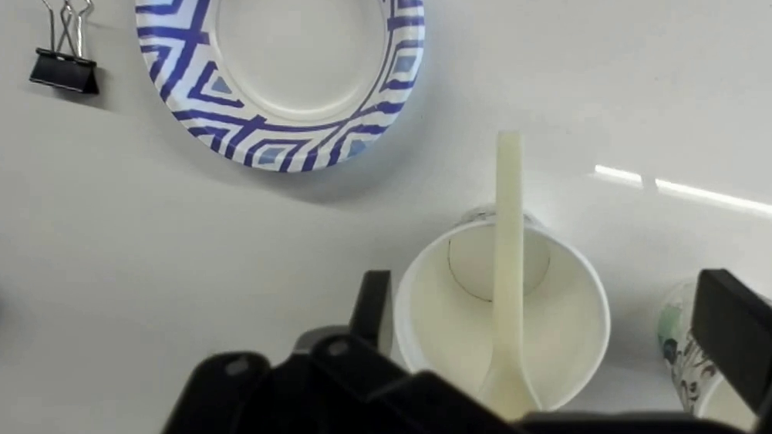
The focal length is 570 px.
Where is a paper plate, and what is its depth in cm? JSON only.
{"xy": [398, 52], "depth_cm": 28.5}
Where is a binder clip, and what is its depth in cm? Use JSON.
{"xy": [64, 72], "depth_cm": 32.7}
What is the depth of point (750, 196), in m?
0.321
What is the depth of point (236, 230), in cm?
35.1
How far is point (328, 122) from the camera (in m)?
0.322
